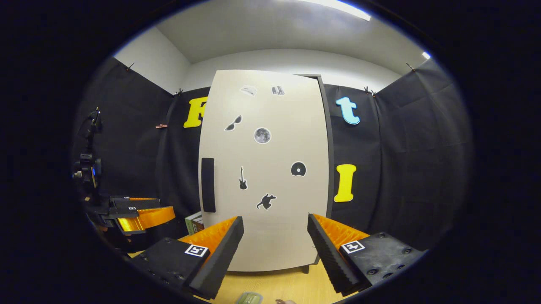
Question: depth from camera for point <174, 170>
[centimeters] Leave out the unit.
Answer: 88.6

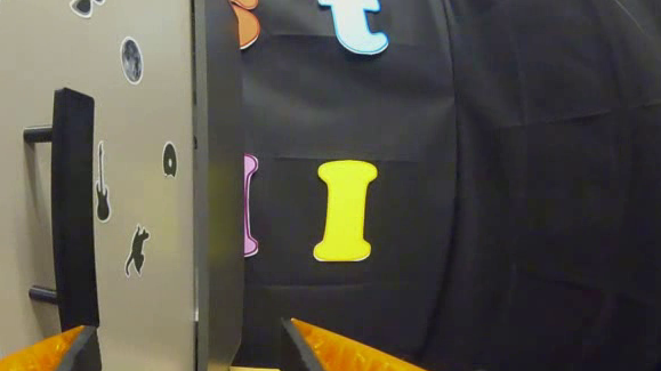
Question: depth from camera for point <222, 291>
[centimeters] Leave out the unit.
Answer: 53.1

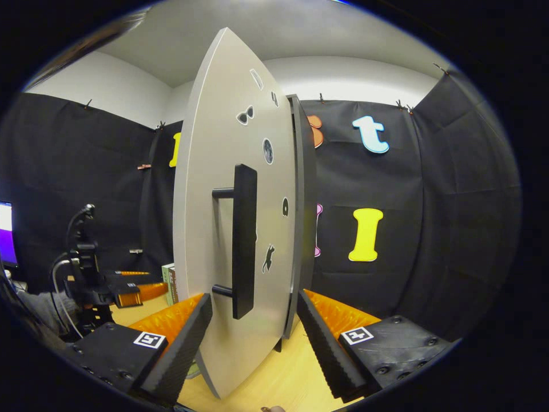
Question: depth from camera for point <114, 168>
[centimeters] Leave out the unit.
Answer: 93.2

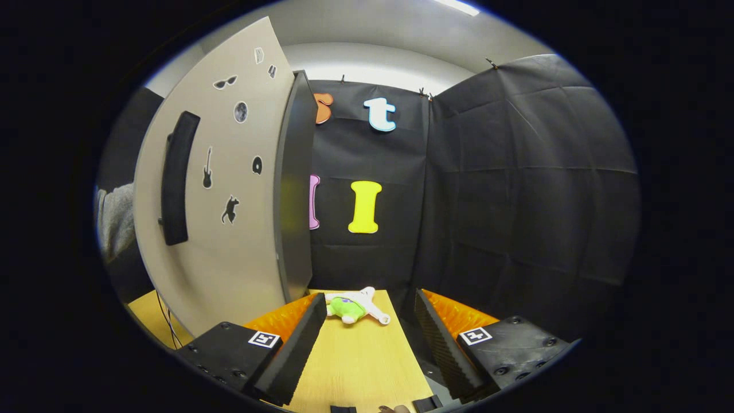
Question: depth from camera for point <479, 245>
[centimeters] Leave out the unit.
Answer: 66.6

